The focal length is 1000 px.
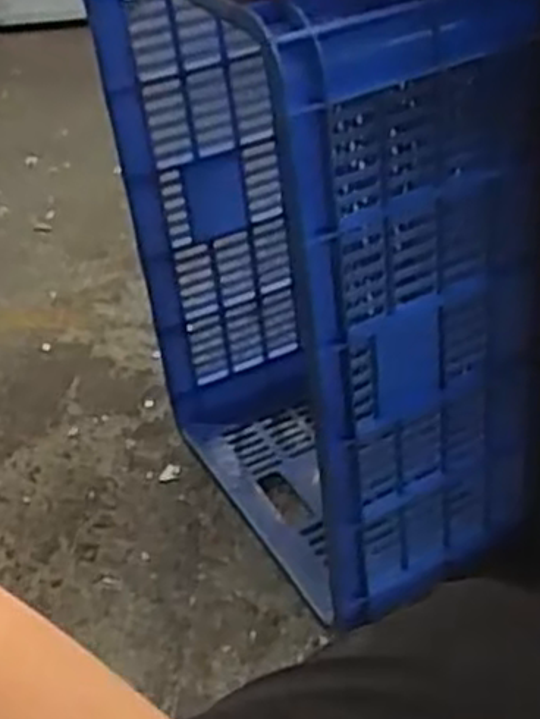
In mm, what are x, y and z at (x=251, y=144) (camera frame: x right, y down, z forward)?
(-21, -244, 1138)

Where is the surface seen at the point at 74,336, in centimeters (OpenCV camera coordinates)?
(-29.7, -3.5, 153.0)

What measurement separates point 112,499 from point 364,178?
0.627 metres

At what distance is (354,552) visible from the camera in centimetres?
90.6

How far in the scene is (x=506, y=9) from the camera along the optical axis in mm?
736

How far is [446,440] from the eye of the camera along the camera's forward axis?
36.31 inches

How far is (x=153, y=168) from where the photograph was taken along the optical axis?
1.097 m

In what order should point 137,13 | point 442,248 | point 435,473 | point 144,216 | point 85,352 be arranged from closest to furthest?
point 442,248, point 435,473, point 137,13, point 144,216, point 85,352

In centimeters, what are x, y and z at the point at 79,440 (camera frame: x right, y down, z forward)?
(-25.0, 10.7, 132.5)

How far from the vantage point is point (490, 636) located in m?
0.432

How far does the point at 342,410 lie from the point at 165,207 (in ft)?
1.368

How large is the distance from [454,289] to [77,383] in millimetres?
755

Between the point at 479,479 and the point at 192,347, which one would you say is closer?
the point at 479,479

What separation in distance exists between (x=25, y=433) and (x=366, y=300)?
0.711m

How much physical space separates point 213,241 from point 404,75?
50.3cm

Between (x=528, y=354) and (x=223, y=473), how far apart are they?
45.7 cm

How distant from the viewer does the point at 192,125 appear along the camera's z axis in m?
1.116

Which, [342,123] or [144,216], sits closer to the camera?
[342,123]

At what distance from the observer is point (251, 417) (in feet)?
4.248

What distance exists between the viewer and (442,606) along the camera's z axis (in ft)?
1.503

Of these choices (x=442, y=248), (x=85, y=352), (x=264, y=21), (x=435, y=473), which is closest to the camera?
(x=264, y=21)

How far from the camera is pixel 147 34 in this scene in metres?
1.030

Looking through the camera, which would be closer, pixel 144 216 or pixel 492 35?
pixel 492 35
